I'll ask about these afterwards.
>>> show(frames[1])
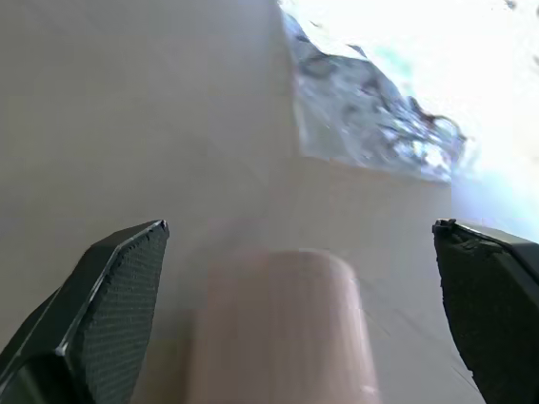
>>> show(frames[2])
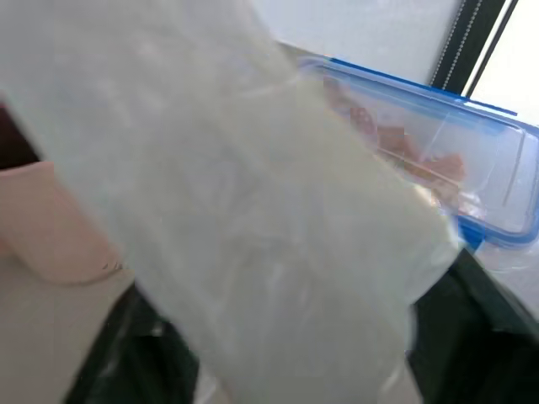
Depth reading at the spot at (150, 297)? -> 2.6 in.
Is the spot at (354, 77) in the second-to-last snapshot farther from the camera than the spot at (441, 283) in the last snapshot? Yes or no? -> Yes.
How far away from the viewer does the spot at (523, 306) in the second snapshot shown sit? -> 2.4 in.
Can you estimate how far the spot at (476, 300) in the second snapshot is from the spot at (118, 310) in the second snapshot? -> 2.7 in.
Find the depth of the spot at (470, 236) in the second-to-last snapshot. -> 3.3 in.
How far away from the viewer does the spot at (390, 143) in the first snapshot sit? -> 13.0 in.
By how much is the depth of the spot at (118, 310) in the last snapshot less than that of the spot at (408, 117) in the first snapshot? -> 11.5 in.
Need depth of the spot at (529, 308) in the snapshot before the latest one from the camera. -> 2.5 in.
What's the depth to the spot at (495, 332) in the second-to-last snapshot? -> 2.9 in.
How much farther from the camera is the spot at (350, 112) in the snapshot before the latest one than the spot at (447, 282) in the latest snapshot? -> 10.2 in.
